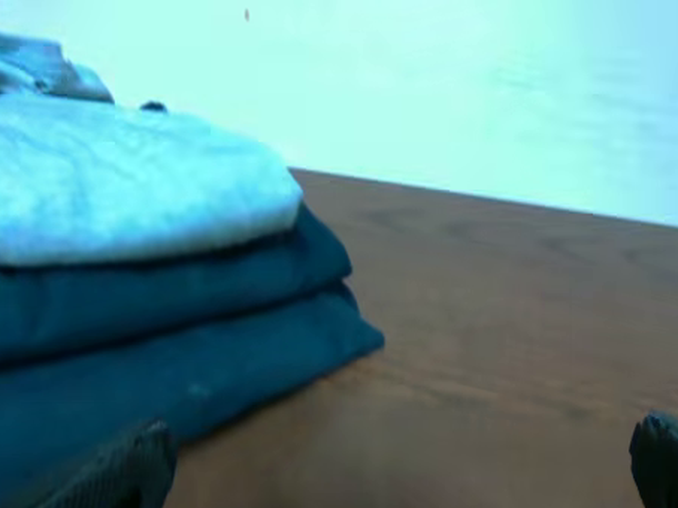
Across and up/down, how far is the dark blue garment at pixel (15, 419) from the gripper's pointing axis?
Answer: 15.1 cm left, then 6.2 cm down.
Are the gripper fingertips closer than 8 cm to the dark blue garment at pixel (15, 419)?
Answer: No.
